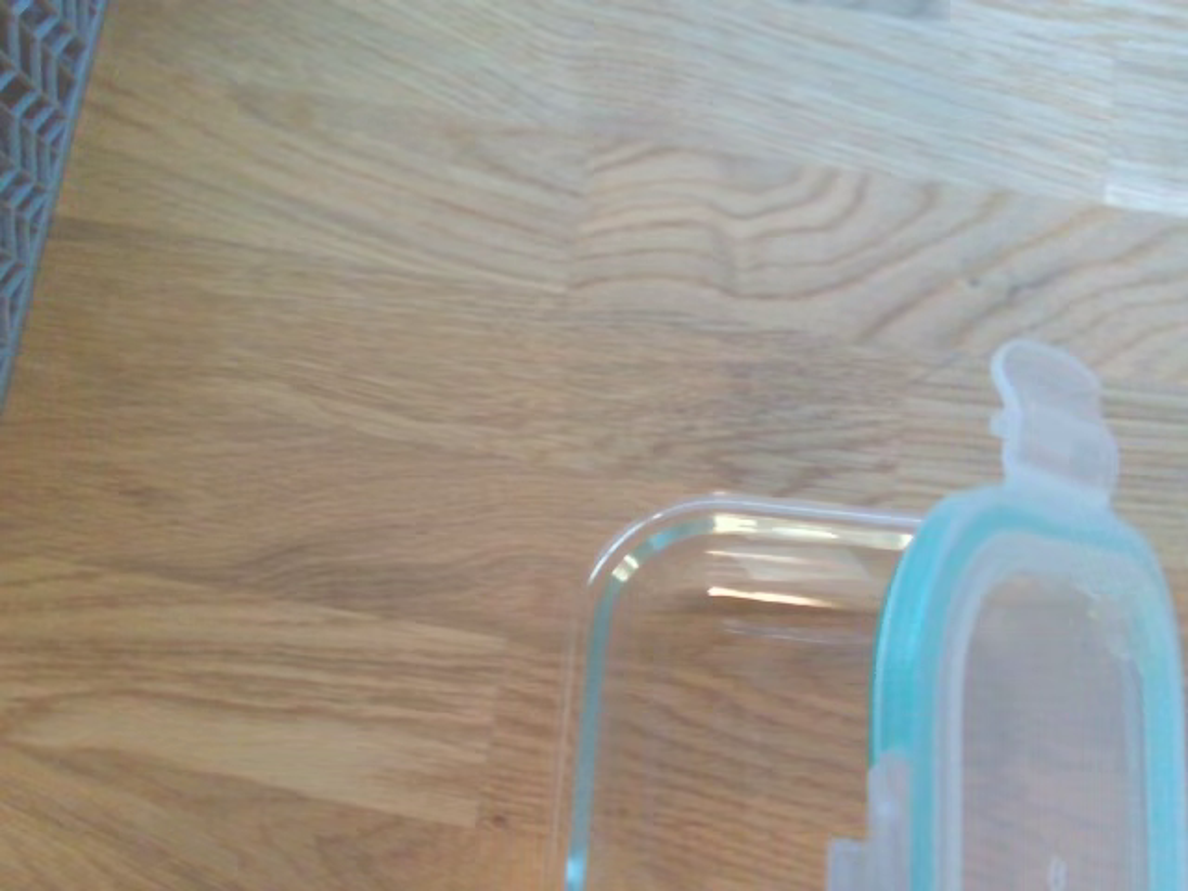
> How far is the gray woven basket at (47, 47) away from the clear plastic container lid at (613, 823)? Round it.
Approximately 27 cm
